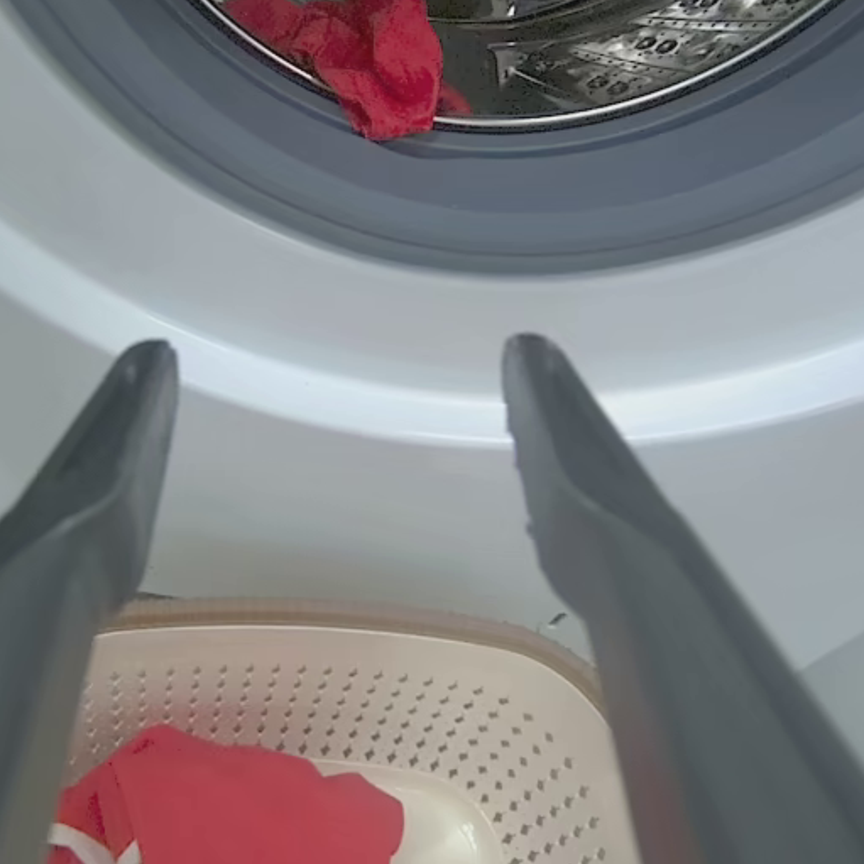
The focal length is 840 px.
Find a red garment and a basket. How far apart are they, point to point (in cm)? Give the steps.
Red garment: pixel (267, 837), depth ~ 37.8 cm
Basket: pixel (433, 702), depth ~ 42.5 cm
Gap across the image ~ 9.0 cm
Depth gap = 42.5 - 37.8 = 4.7 cm
Total distance = sqrt(gap across the image**2 + depth gap**2) = sqrt(9.0**2 + 4.7**2) = 10.2 cm
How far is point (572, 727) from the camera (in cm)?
39.1
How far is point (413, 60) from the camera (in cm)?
34.4
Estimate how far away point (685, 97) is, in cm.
32.8
